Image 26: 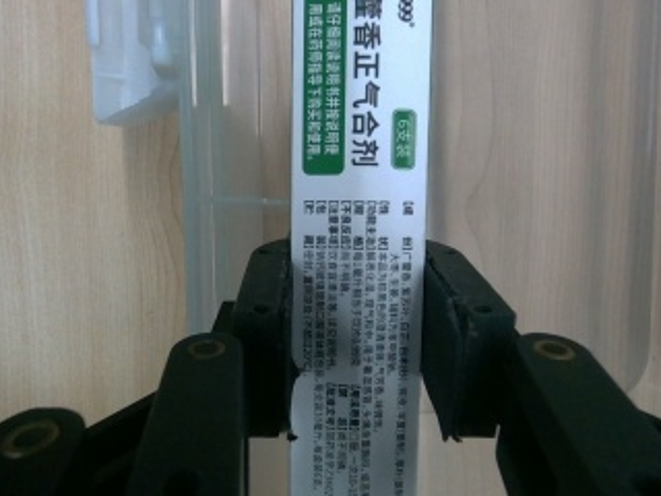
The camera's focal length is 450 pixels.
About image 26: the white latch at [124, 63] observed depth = 0.129 m.
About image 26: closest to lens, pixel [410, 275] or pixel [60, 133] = Pixel [410, 275].
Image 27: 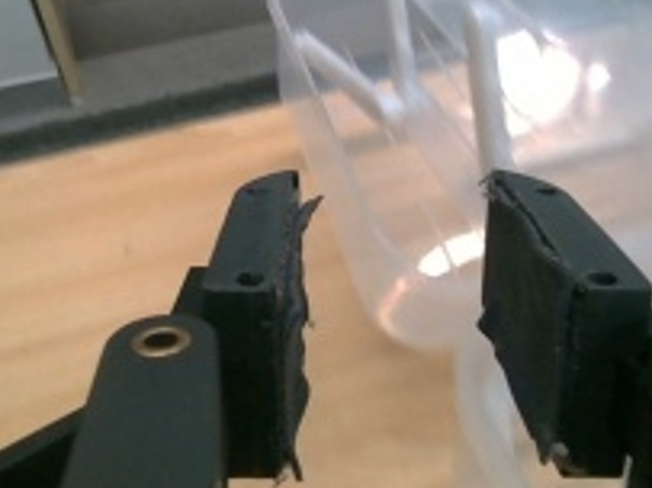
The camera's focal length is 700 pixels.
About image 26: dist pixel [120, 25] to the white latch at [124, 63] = 0.016 m.
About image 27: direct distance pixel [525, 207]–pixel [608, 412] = 0.028 m.
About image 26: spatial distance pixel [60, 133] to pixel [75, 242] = 0.048 m.
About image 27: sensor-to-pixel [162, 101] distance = 1.418 m.
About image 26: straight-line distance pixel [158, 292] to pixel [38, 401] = 0.074 m.
